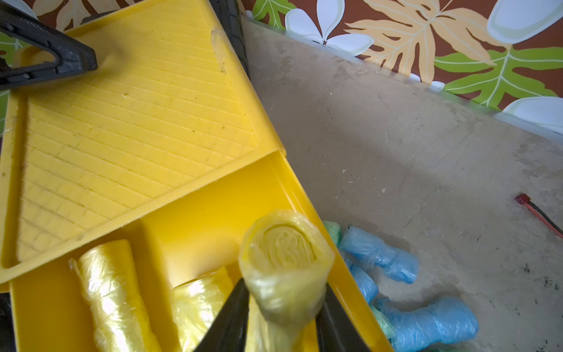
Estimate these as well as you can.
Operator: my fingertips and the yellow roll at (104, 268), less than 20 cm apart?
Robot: Yes
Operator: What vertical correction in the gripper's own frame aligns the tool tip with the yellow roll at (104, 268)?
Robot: 3.5 cm down
